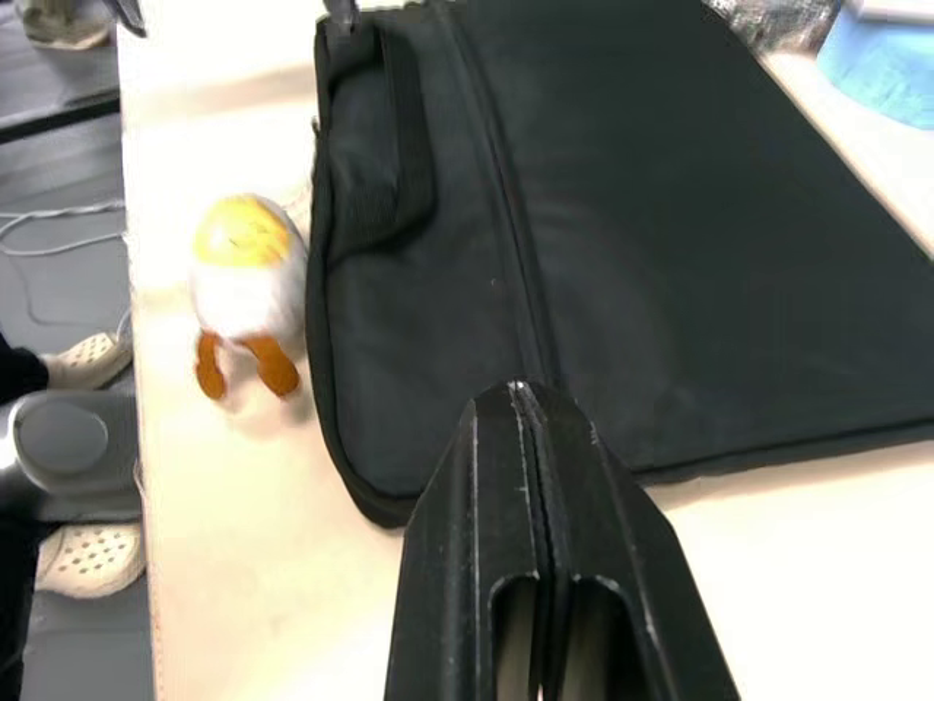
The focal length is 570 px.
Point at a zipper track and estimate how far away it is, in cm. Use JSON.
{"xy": [517, 251], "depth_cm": 24.8}
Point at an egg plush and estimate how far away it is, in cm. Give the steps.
Location: (248, 270)
Endpoints: (193, 297), (302, 297)
Span in pixels = 302 − 193 = 109 px
Physical span ≈ 4.7 cm
Depth = focal length × physical span / span in pixels = 570 × 4.7 / 109 = 24.6 cm
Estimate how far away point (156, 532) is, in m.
0.211
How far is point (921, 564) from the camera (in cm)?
19.9
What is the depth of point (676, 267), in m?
0.240
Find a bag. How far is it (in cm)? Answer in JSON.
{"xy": [575, 197], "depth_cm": 26.7}
